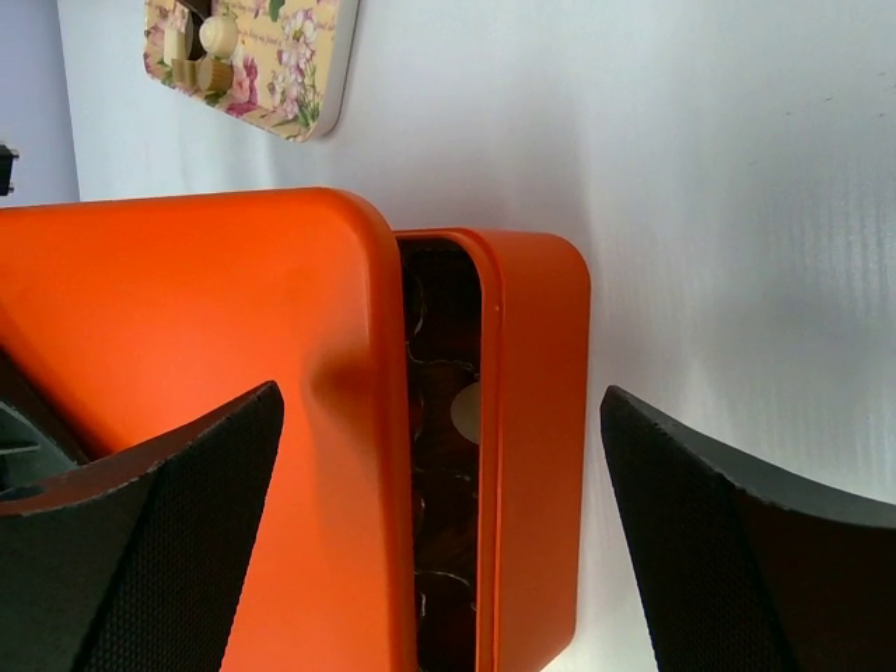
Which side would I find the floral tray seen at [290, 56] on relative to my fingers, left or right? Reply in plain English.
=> The answer is left.
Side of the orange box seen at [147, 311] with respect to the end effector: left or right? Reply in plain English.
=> For the orange box seen at [147, 311], it's left.
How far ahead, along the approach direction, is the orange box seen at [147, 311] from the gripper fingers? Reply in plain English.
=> About 38 millimetres.
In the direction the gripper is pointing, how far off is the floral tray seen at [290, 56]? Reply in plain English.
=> Approx. 261 millimetres.
